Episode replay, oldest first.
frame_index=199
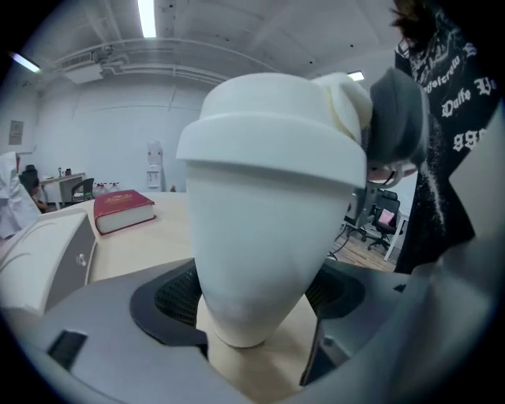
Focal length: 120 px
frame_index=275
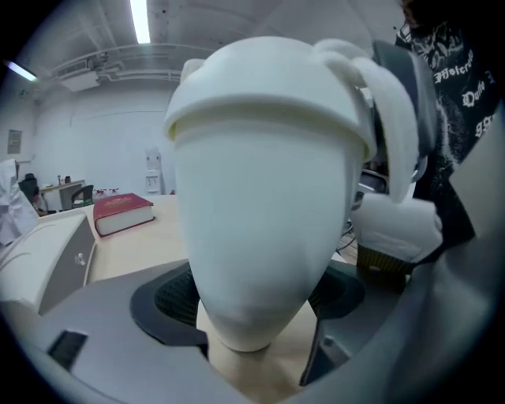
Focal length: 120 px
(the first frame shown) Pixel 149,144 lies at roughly one hundred eighty-five centimetres from the camera.
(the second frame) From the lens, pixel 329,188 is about five centimetres away.
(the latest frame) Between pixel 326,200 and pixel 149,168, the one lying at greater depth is pixel 149,168.
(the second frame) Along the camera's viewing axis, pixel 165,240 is twenty-three centimetres out.
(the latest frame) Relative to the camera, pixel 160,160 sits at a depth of two hundred eight centimetres.
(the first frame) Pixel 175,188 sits two hundred thirty-two centimetres from the camera.
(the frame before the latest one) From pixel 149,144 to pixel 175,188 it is one hundred nine centimetres.
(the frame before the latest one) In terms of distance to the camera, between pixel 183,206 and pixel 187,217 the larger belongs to pixel 183,206.
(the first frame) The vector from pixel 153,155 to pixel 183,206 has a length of two hundred forty-six centimetres.
